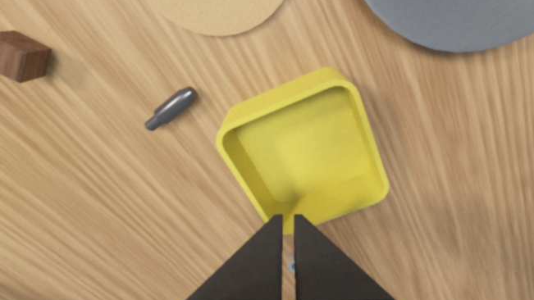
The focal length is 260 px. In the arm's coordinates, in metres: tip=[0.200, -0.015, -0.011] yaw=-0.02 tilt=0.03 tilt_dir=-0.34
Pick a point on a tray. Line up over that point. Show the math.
Tray: pixel (304, 150)
Spot straight below the gripper: (285, 151)
Error right in the picture ≈ 0.016 m
Error up in the picture ≈ 0.000 m
Picture right, in the arm's axes = (cos(yaw), sin(yaw)) = (cos(-0.02), sin(-0.02)) = (1.000, -0.020)
Picture up, in the arm's axes = (-sin(yaw), cos(yaw)) = (0.020, 1.000)
Move = error right * picture right + error up * picture up = 0.016 * (1.000, -0.020) + 0.000 * (0.020, 1.000) = (0.016, 0.000) m
Target = tip + move = (0.200, -0.015) + (0.016, 0.000) = (0.216, -0.015) m
Length of the move = sqrt(0.016^2 + 0.000^2) = 0.016 m
Lined up before moving (within 0.02 m)? 0.016 < 0.02, so yes
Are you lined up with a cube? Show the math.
Cube: pixel (22, 56)
Spot straight below the gripper: (285, 151)
Error right in the picture ≈ -0.149 m
Error up in the picture ≈ 0.075 m
Picture right, in the arm's axes = (cos(yaw), sin(yaw)) = (cos(-0.02), sin(-0.02)) = (1.000, -0.020)
Picture up, in the arm's axes = (-sin(yaw), cos(yaw)) = (0.020, 1.000)
Move = error right * picture right + error up * picture up = -0.149 * (1.000, -0.020) + 0.075 * (0.020, 1.000) = (-0.147, 0.078) m
Target = tip + move = (0.200, -0.015) + (-0.147, 0.078) = (0.053, 0.063) m
Length of the move = sqrt((-0.147)^2 + 0.078^2) = 0.166 m
Lined up (within 0.02 m)? 0.166 >= 0.02, so no
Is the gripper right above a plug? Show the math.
Plug: pixel (172, 107)
Spot straight below the gripper: (285, 151)
Error right in the picture ≈ -0.075 m
Error up in the picture ≈ 0.041 m
Picture right, in the arm's axes = (cos(yaw), sin(yaw)) = (cos(-0.02), sin(-0.02)) = (1.000, -0.020)
Picture up, in the arm's axes = (-sin(yaw), cos(yaw)) = (0.020, 1.000)
Move = error right * picture right + error up * picture up = -0.075 * (1.000, -0.020) + 0.041 * (0.020, 1.000) = (-0.074, 0.043) m
Target = tip + move = (0.200, -0.015) + (-0.074, 0.043) = (0.126, 0.028) m
Length of the move = sqrt((-0.074)^2 + 0.043^2) = 0.086 m
Lined up (within 0.02 m)? 0.086 >= 0.02, so no
